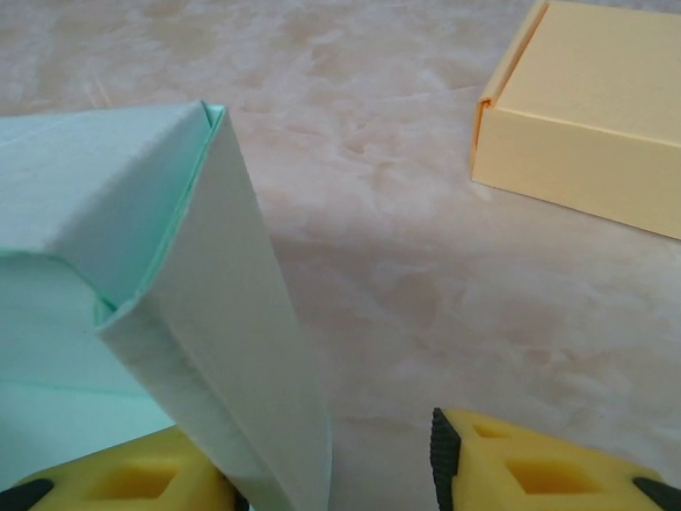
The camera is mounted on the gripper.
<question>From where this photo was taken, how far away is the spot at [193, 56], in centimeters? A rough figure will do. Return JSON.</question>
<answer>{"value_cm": 32}</answer>
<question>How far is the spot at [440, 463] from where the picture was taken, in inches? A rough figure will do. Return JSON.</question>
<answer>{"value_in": 3}</answer>
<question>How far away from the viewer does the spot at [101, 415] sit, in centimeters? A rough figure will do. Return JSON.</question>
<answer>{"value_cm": 15}</answer>
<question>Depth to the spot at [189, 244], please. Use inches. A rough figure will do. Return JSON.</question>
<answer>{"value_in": 2}</answer>
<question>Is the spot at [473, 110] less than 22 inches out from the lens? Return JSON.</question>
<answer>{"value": true}</answer>
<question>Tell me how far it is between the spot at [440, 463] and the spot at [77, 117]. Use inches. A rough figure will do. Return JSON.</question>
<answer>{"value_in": 3}</answer>
